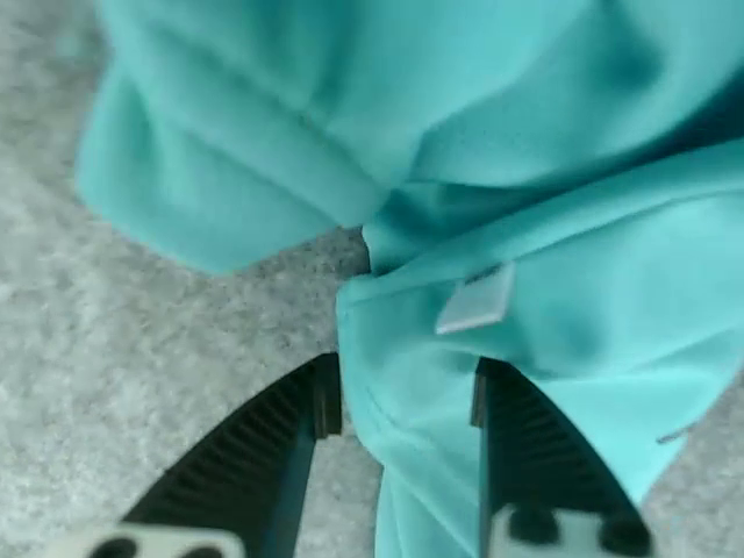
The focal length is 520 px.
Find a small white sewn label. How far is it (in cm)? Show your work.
Location: (477, 305)
Edge pixels: (468, 278), (484, 325)
Span in pixels = sqrt((484 - 468)^2 + (325 - 278)^2) = 50 px
Physical span ≈ 1.3 cm
Depth = focal length * physical span / span in pixels = 520 * 1.3 / 50 = 13.5 cm
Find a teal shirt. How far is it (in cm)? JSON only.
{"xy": [556, 138], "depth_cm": 12.1}
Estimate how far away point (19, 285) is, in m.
0.146
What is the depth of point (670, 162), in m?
0.119
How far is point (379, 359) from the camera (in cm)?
13.5
